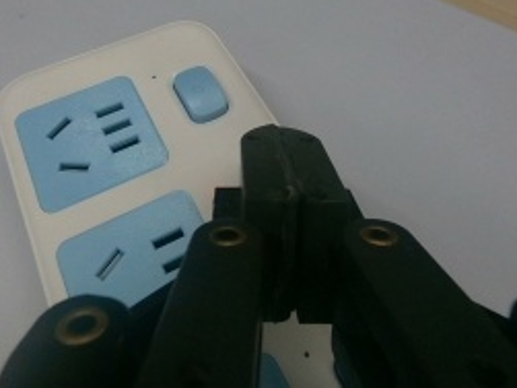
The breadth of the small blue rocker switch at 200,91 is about 12 mm.
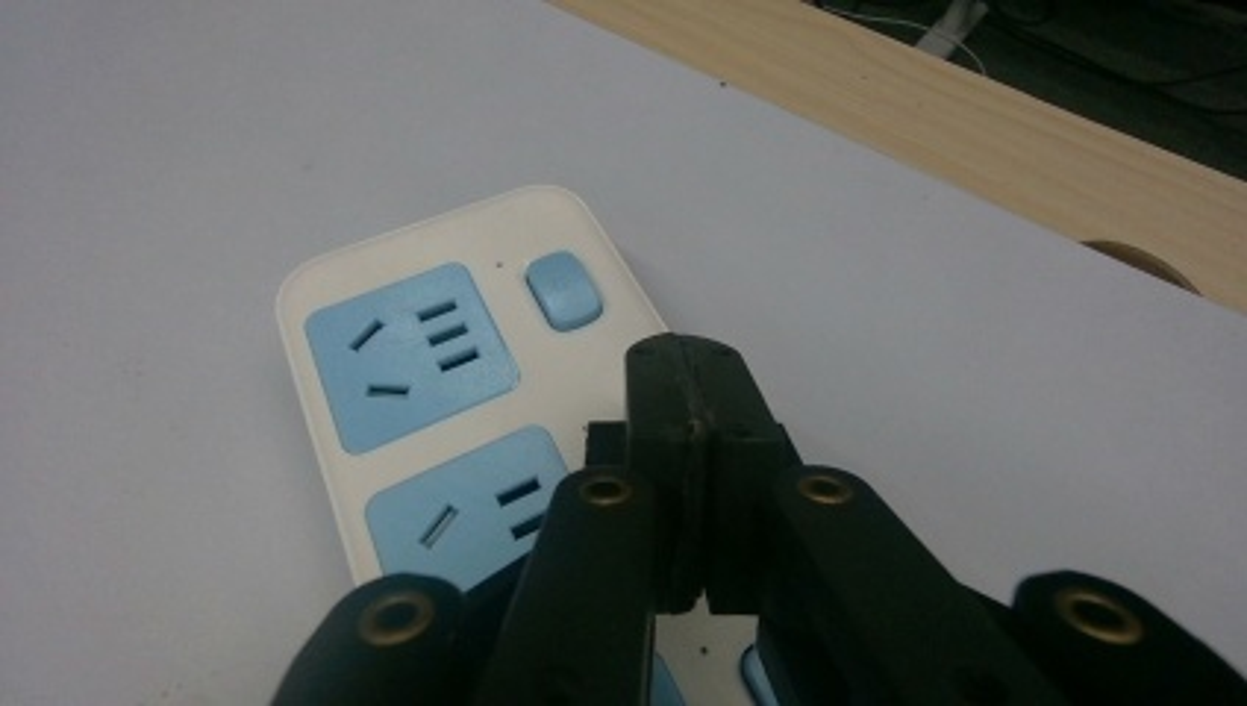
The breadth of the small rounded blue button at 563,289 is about 13 mm.
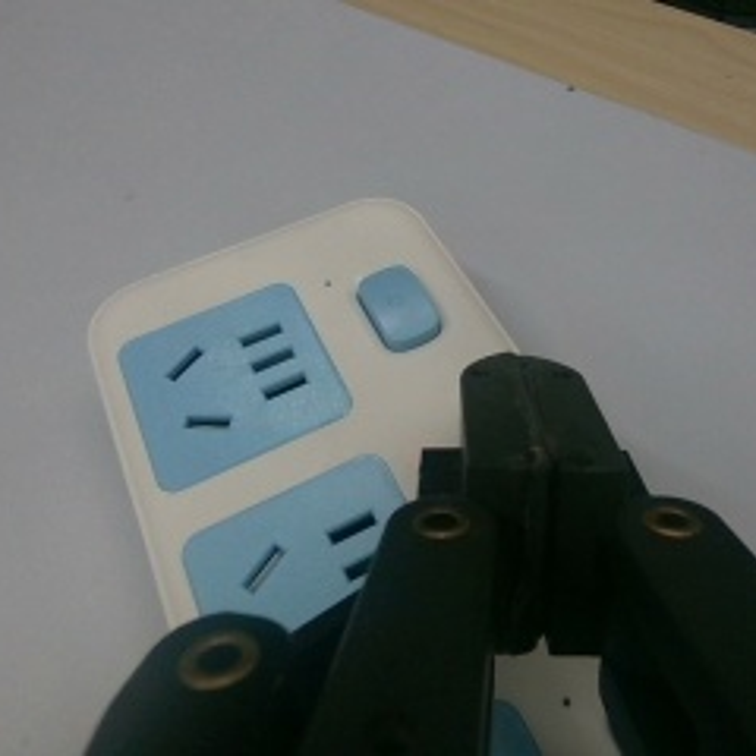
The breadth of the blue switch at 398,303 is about 12 mm.
